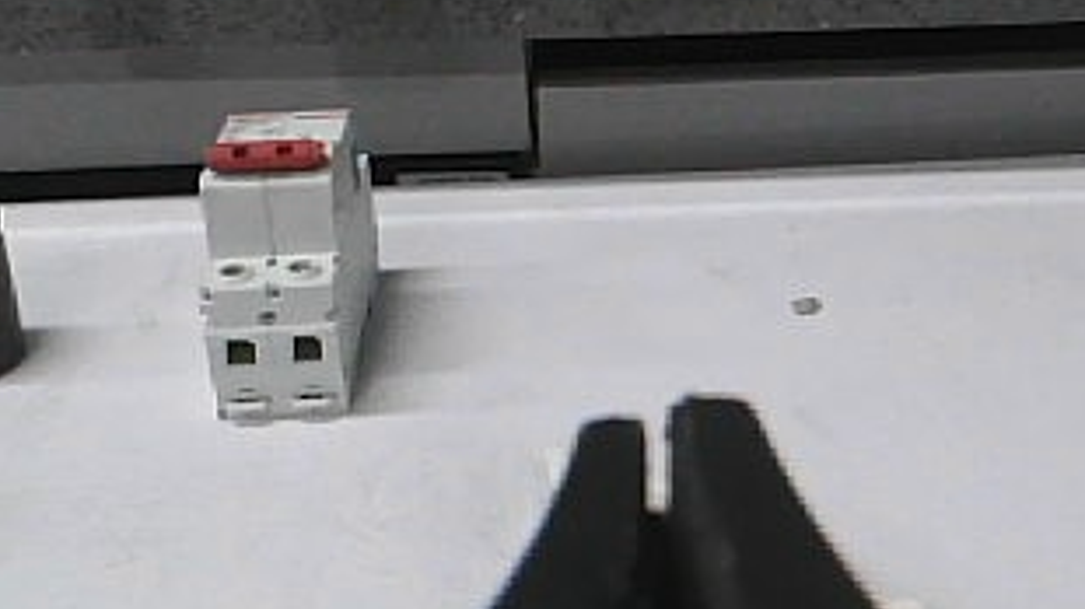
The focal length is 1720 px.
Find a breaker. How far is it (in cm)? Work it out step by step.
Pixel: (288, 208)
Opposite edges: (288, 113), (288, 414)
Span in pixels = 414 − 113 = 301 px
True span ≈ 8.2 cm
Distance = focal length × true span / span in pixels = 1720 × 8.2 / 301 = 46.9 cm
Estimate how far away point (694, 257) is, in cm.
54.5
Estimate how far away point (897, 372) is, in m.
0.482
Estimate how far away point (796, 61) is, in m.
0.602
